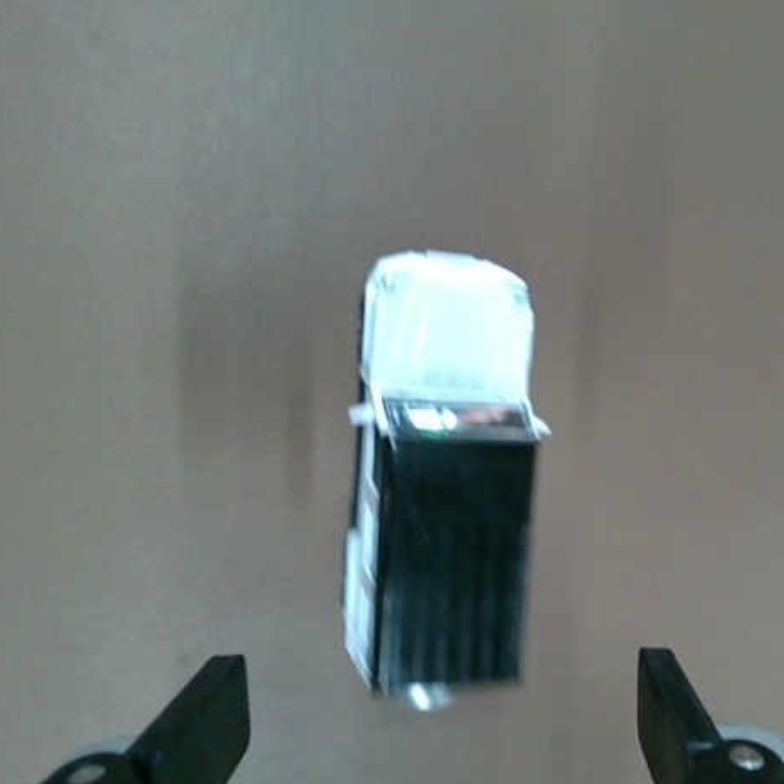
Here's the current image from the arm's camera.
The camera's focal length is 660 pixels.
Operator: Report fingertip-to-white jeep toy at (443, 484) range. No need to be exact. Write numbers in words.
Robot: Five centimetres.
